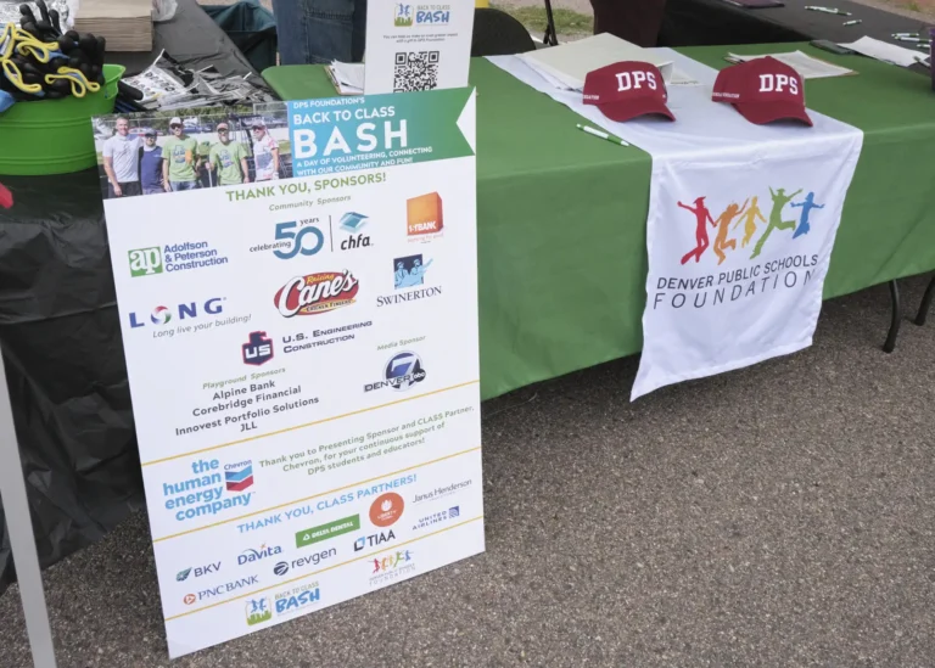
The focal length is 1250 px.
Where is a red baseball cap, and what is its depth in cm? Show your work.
Pixel: (762, 90)
Endpoints: (715, 80), (804, 101)
Size in the image = sqrt((804 - 715)**2 + (101 - 80)**2) = 91 px
True size ~ 20.0 cm
Distance from the camera = focal length * true size / size in the image = 1250 * 20.0 / 91 = 274.7 cm
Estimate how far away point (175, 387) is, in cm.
214.1
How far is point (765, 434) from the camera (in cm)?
298.7
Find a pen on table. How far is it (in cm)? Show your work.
Pixel: (602, 135)
Endpoints: (577, 125), (628, 145)
Size in the image = sqrt((628 - 577)**2 + (145 - 125)**2) = 55 px
True size ~ 11.3 cm
Distance from the camera = focal length * true size / size in the image = 1250 * 11.3 / 55 = 256.8 cm
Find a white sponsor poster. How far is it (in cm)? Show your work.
Pixel: (302, 352)
Endpoints: (287, 619), (312, 104)
Size in the image = sqrt((312 - 287)**2 + (619 - 104)**2) = 516 px
True size ~ 91.9 cm
Distance from the camera = focal length * true size / size in the image = 1250 * 91.9 / 516 = 222.6 cm
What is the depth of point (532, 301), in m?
2.52
